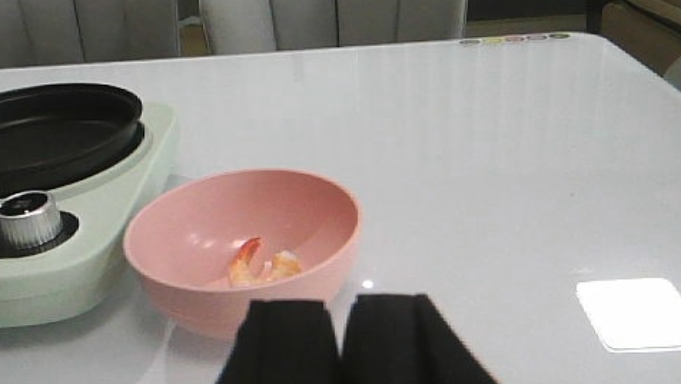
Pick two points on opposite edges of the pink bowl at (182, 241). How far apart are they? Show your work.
Physical size ≈ 12.7 cm
Edge pixels: (143, 285), (357, 205)
Apparent size = √((357 - 143)² + (285 - 205)²) = 228 px
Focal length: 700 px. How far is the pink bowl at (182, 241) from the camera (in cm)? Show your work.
Depth = focal length · physical size / apparent size = 700 · 12.7 / 228 = 39.0 cm
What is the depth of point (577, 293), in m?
0.41
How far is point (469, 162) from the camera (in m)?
0.58
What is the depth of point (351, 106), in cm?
71.1
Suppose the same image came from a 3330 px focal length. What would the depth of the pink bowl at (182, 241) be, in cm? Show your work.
Depth = focal length · physical size / apparent size = 3330 · 12.7 / 228 = 185.5 cm
